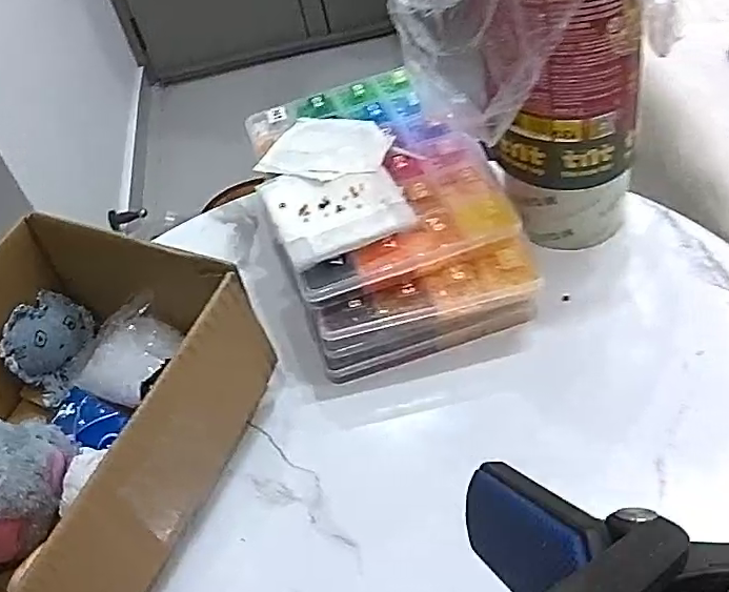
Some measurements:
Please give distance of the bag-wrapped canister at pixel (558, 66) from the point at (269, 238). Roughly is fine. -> I get 242mm.
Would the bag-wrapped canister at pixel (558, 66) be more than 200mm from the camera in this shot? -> yes
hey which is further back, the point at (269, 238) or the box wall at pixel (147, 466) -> That would be the point at (269, 238).
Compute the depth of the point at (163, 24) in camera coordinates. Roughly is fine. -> About 1922mm.
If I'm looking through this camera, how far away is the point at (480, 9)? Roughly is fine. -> Maybe 379mm.
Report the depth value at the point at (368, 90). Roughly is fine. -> Somewhere near 545mm.
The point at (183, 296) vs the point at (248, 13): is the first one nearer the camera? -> yes
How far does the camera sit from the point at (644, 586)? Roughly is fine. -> Close to 78mm.
